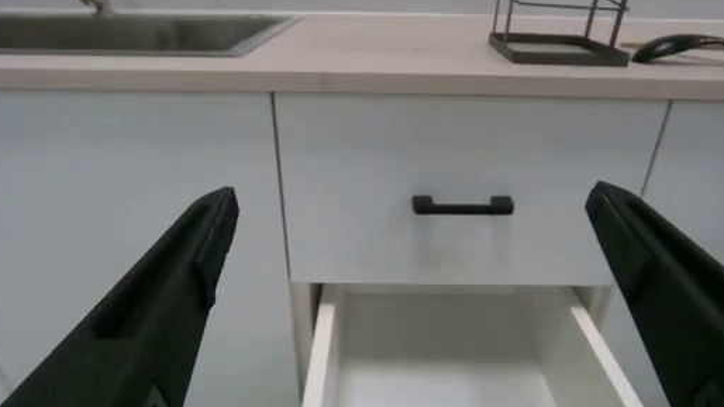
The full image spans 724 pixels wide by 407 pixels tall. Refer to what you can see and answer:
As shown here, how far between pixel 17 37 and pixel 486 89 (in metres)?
0.833

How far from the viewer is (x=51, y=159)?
0.487 m

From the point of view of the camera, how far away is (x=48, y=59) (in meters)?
0.479

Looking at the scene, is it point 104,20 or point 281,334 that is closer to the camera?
point 281,334

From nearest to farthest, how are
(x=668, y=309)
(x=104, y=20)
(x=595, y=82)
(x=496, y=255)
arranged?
(x=668, y=309) < (x=595, y=82) < (x=496, y=255) < (x=104, y=20)

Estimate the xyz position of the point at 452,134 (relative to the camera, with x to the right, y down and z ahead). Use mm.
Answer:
(90, -67, 454)

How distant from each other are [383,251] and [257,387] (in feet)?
0.893

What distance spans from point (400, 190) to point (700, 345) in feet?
1.332

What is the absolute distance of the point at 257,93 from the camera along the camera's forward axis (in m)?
0.446

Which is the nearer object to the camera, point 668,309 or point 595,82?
point 668,309

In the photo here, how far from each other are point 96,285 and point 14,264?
91mm

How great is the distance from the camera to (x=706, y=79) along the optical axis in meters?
0.418

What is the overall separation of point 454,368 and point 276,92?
16.88 inches

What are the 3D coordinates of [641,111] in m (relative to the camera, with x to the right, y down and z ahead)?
(0.270, -0.088, 0.436)

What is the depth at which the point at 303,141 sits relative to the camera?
0.464m

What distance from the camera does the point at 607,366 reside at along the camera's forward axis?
47.1 centimetres

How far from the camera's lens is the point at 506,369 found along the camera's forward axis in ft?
2.026

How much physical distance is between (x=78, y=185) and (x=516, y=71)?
1.506ft

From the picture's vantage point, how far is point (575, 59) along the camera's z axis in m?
0.464

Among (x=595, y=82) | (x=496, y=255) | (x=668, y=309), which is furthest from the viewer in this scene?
(x=496, y=255)

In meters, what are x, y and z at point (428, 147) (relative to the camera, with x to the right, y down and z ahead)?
(0.068, -0.055, 0.461)

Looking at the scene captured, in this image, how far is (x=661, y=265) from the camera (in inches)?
3.71

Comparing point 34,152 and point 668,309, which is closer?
point 668,309
